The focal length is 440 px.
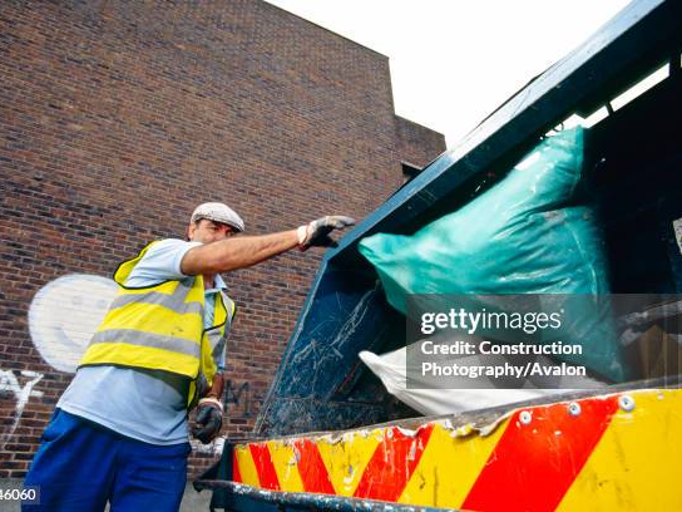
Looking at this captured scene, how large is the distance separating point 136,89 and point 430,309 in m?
5.39

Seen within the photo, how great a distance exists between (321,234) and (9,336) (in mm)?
3703

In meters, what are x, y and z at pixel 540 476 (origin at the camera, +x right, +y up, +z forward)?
(0.30, -0.33, 0.65)

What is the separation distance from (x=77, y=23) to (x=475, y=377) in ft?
20.7

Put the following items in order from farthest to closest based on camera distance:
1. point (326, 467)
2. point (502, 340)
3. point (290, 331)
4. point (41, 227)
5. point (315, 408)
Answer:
1. point (290, 331)
2. point (41, 227)
3. point (315, 408)
4. point (502, 340)
5. point (326, 467)

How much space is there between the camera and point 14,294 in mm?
3956

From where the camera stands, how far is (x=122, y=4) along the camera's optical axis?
18.9 ft

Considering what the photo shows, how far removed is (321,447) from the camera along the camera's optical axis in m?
1.11

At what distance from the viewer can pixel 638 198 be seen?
1.48 meters

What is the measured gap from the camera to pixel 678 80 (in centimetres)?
130

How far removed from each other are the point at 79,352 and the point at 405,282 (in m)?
3.82

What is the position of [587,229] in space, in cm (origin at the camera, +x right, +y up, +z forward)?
(70, 8, 125)

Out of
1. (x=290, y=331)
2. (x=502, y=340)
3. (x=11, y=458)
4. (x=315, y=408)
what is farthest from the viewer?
(x=290, y=331)

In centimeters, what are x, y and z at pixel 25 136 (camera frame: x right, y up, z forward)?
(-328, 125, 453)

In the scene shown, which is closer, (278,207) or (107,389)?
(107,389)

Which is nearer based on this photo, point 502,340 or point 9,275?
point 502,340

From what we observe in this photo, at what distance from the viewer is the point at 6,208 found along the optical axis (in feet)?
13.8

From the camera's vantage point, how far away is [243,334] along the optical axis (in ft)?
16.2

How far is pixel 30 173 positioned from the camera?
4.42m

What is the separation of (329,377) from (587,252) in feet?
3.43

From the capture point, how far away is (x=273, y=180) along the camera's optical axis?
5.99 m

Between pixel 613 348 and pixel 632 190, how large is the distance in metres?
0.63

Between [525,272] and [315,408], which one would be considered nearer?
[525,272]
